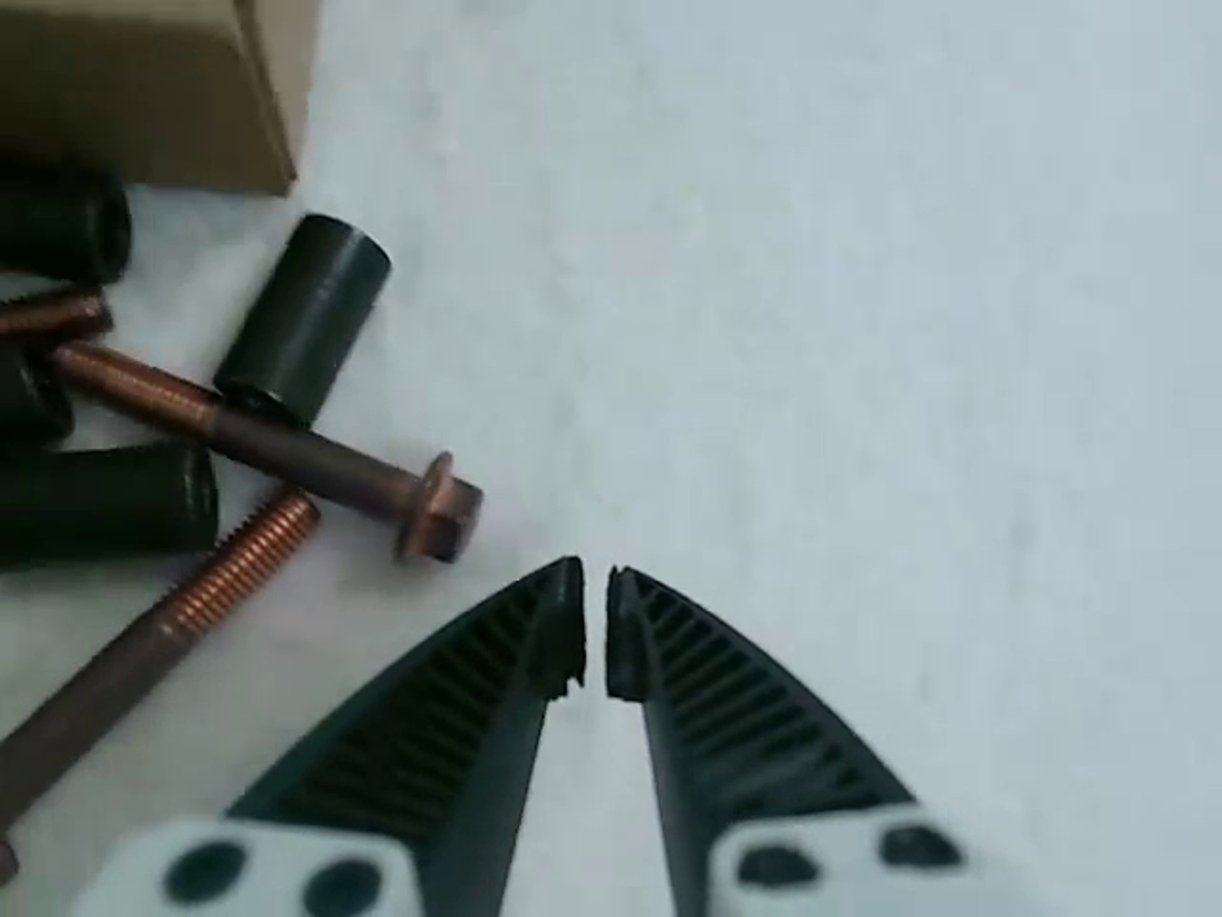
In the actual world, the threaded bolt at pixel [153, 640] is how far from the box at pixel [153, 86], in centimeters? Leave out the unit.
8.2
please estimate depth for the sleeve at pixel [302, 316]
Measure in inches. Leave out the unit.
5.5
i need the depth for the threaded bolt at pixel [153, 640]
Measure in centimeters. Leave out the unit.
12.8
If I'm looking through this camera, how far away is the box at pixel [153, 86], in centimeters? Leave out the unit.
12.8
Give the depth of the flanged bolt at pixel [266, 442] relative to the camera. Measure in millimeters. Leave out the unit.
139
